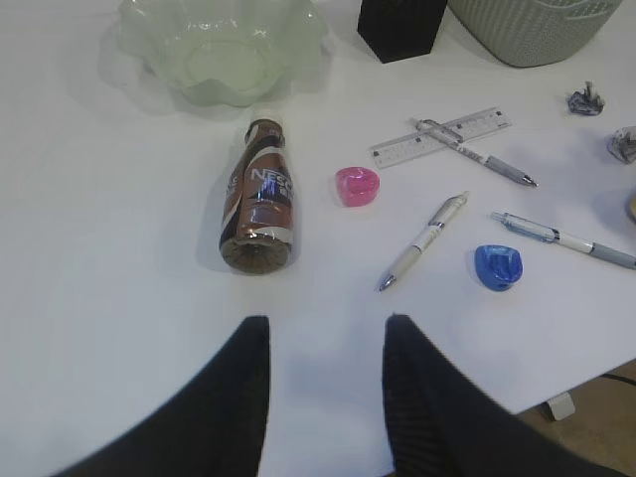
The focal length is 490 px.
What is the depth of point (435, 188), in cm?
49.2
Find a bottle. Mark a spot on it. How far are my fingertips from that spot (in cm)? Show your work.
Where the fingertips would meet: pixel (327, 351), depth ≈ 12.0 cm
Bottle: pixel (256, 236), depth ≈ 37.1 cm
Ahead = object depth - fingertip depth = 37.1 - 12.0 = 25.1 cm
Right of the fingertips ≈ -4.9 cm
Down from the fingertips ≈ -2.2 cm
Distance = sqrt(ahead^2 + right^2 + down^2) = sqrt(25.1^2 + (-4.9)^2 + (-2.2)^2) = 25.7 cm
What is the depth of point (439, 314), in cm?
41.2
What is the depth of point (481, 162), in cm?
51.7
